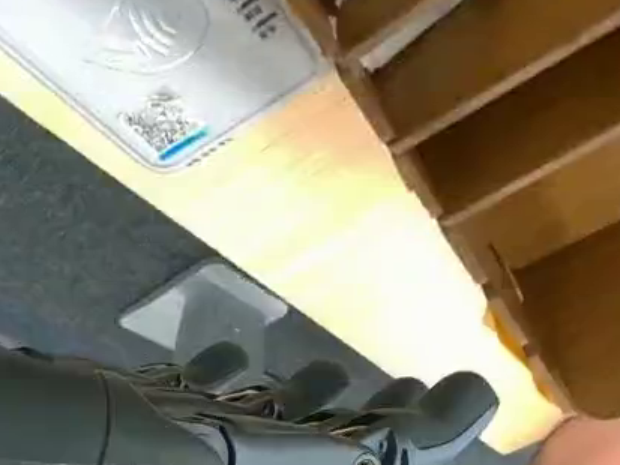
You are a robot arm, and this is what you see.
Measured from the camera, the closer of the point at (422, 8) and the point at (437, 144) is the point at (422, 8).
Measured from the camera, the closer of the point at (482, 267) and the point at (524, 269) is the point at (482, 267).
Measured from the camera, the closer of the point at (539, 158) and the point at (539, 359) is the point at (539, 158).
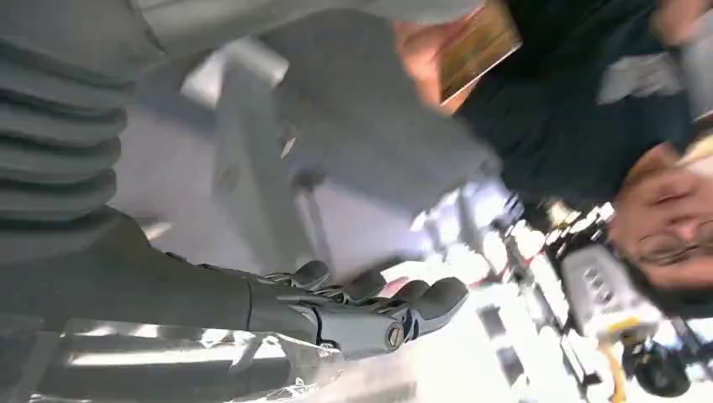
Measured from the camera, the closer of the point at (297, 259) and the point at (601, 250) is the point at (297, 259).
